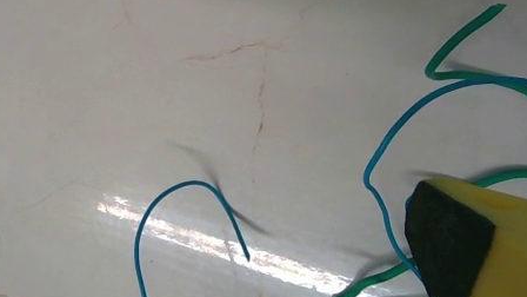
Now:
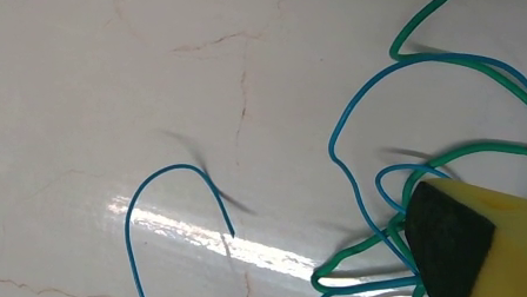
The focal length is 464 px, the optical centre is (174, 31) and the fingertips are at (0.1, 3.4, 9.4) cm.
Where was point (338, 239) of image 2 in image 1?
[361, 265]
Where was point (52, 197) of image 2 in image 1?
[52, 209]
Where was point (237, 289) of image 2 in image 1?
out of view
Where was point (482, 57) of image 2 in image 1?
out of view
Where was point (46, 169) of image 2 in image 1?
[46, 179]
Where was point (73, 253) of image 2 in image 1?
[74, 270]
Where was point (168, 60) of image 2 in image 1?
[180, 69]
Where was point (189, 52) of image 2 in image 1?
[203, 61]
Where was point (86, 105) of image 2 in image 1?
[91, 113]
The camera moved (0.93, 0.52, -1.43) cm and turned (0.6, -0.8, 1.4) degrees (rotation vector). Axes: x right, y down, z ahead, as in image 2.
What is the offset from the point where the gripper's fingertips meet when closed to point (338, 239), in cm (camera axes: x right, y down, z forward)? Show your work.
Same point in image 1: (361, 265)
Lens distortion: small
With the camera's turn undone = (361, 265) rotated by (-0.6, 0.8, -1.4) degrees = (375, 268)
Disparity in x = 375 - 338 = 37 px
Pixels from centre = 375 - 174 = 201 px
Depth = (focal length * move right - pixels from centre * move ahead) / disparity = (464 * 0.93 - 201 * (-1.43)) / 37 = (431.52 - (-287.43)) / 37 = 718.95 / 37 = 19.4 cm
Right of the camera ~ 7.0 cm
Down from the camera ~ 8.8 cm
From the fingertips = (right, down, depth) - fingertips = (7.0, 8.8, 19.4) - (0.1, 3.4, 9.4) = (6.9, 5.4, 10.0) cm
Would closing now pinch that exact spot? no
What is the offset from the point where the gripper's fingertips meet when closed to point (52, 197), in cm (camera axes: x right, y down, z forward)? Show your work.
Same point in image 1: (52, 209)
Lens distortion: small
With the camera's turn undone = (52, 209) rotated by (-0.6, 0.8, -1.4) degrees = (63, 217)
Disparity in y = 217 - 197 = 20 px
Pixels from centre = 217 - 31 = 186 px
Depth = (focal length * move down - pixels from centre * move ahead) / disparity = (464 * 0.52 - 186 * (-1.43)) / 20 = (241.28 - (-265.98)) / 20 = 507.26 / 20 = 25.4 cm
Right of the camera = (x - centre x) * depth / focal length = (52 - 174) * 25.4 / 464 = -6.7 cm
Down from the camera = (y - centre y) * depth / focal length = (197 - 31) * 25.4 / 464 = 9.1 cm
From the fingertips = (right, down, depth) - fingertips = (-6.7, 9.1, 25.4) - (0.1, 3.4, 9.4) = (-6.8, 5.7, 16.0) cm
Would closing now pinch that exact spot? no
